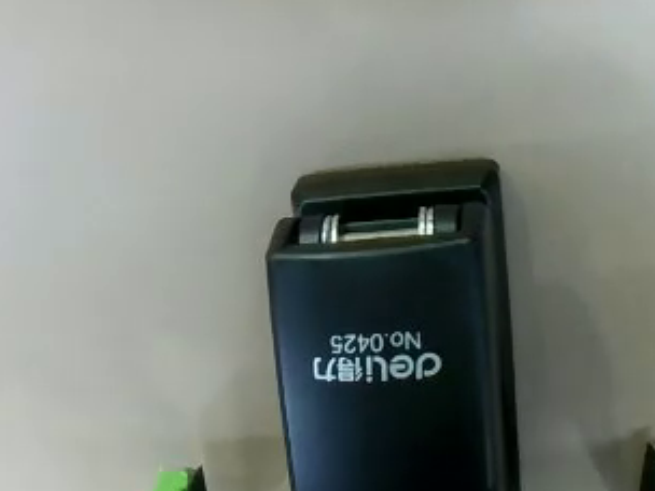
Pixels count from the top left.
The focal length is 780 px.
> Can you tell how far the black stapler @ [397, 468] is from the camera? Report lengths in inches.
3.8 in or so.
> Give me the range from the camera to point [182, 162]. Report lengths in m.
I'd estimate 0.131 m.
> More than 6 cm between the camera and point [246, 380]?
yes
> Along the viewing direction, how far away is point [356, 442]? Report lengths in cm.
It's roughly 9.8 cm from the lens.
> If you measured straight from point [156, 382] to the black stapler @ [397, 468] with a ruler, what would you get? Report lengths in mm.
About 66 mm.
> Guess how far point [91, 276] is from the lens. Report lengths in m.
About 0.142 m from the camera.
